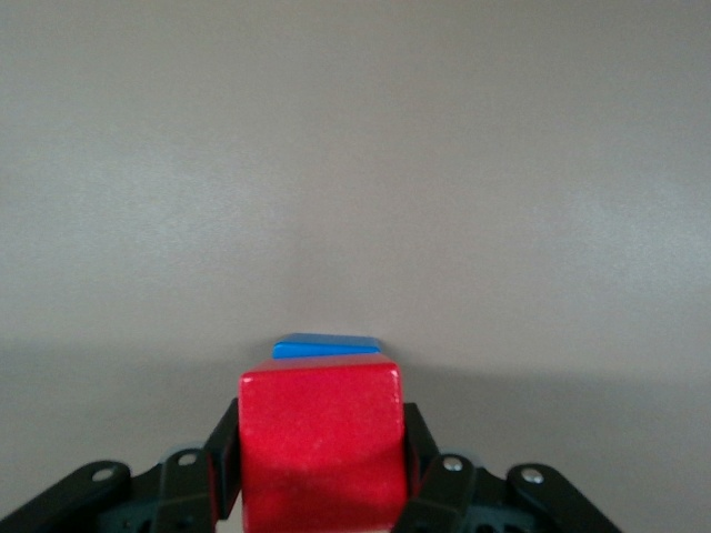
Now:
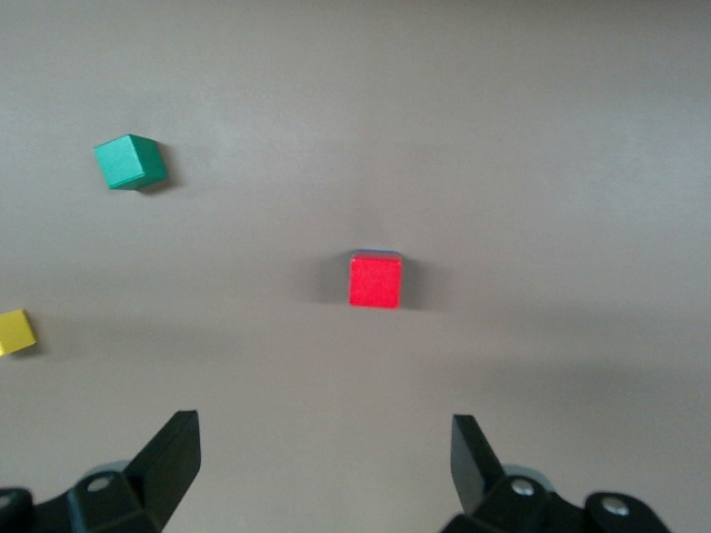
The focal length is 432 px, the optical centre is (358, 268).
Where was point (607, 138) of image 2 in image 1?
out of view
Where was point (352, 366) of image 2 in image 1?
out of view
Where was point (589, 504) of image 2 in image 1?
on the gripper
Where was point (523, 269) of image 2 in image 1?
[640, 375]
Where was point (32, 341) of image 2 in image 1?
out of view
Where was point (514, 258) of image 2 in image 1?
[620, 352]
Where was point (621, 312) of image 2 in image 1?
out of view
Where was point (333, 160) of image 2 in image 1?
[244, 148]
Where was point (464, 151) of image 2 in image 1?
[509, 136]
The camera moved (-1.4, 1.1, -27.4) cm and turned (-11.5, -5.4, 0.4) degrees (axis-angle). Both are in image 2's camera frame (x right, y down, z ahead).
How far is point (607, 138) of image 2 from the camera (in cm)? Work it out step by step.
In image 1: out of view, so can't triangulate
Depth ~ 47.1 cm
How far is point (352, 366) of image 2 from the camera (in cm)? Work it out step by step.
In image 1: out of view, so can't triangulate
Depth ~ 54.1 cm
